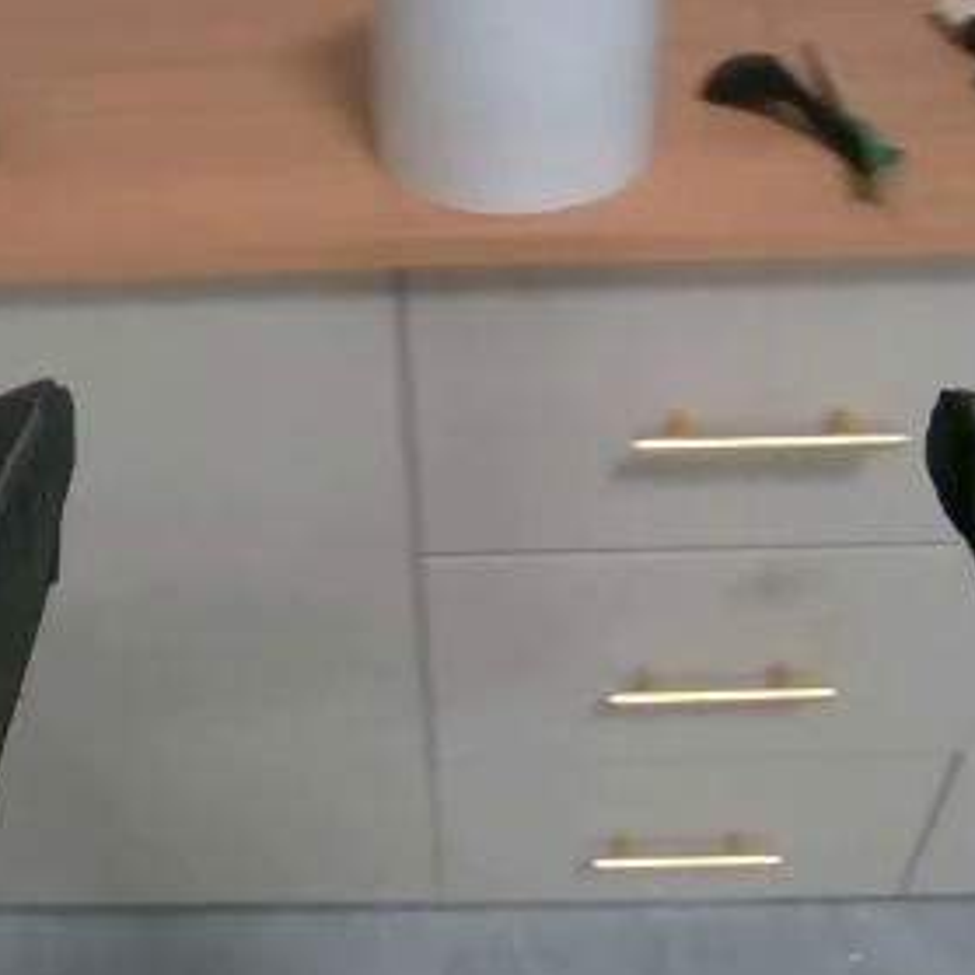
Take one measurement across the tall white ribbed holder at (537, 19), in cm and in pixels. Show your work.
True span: about 12.8 cm
Endpoints: (379, 19), (658, 19)
Span in the image = 658 - 379 = 279 px
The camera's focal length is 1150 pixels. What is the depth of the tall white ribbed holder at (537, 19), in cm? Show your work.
Distance = focal length * true span / span in the image = 1150 * 12.8 / 279 = 52.8 cm
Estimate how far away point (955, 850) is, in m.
0.936
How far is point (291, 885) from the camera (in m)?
0.961
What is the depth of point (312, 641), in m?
0.753
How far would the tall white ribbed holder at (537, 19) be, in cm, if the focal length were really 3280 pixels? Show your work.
Distance = focal length * true span / span in the image = 3280 * 12.8 / 279 = 150.5 cm
